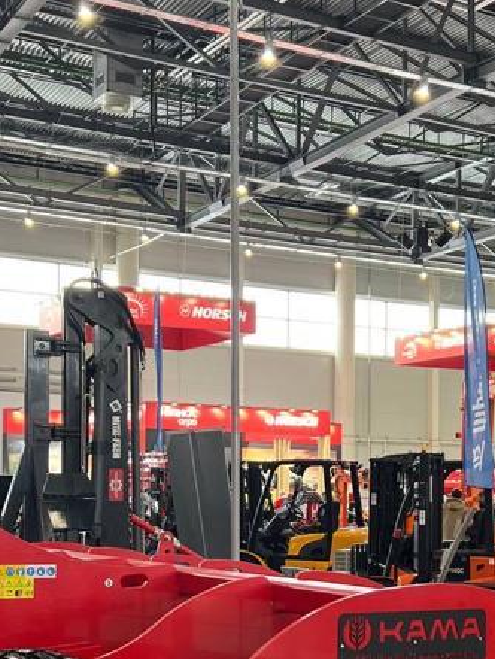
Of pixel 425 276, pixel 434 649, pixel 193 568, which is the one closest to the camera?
pixel 434 649

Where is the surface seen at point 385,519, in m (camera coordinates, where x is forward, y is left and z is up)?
(12.38, -1.56, -2.14)

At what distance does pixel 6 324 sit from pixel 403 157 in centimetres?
983

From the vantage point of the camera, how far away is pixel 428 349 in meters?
21.4

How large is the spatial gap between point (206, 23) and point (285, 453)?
13.1 meters

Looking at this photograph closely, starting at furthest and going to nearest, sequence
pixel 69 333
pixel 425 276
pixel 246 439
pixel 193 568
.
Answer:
pixel 425 276 > pixel 246 439 > pixel 69 333 > pixel 193 568

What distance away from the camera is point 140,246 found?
26.5m

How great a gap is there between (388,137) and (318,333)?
8.84m

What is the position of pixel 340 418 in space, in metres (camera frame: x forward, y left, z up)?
(30.19, -2.53, -2.43)

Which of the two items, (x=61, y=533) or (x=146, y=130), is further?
(x=146, y=130)

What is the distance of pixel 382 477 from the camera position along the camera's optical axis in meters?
12.5

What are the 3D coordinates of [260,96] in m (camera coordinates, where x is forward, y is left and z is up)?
(20.01, -0.22, 4.00)

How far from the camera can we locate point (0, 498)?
1239 centimetres

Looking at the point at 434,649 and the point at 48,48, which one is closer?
the point at 434,649

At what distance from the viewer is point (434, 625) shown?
3011 mm

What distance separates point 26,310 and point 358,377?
32.1 feet

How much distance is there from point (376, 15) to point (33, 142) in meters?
6.87

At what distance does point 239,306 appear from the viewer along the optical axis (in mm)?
5581

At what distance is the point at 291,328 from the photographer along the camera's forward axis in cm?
3032

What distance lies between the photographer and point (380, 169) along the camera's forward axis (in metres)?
24.7

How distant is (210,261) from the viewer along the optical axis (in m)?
29.1

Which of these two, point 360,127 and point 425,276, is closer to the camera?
point 360,127

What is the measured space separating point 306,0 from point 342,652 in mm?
14280
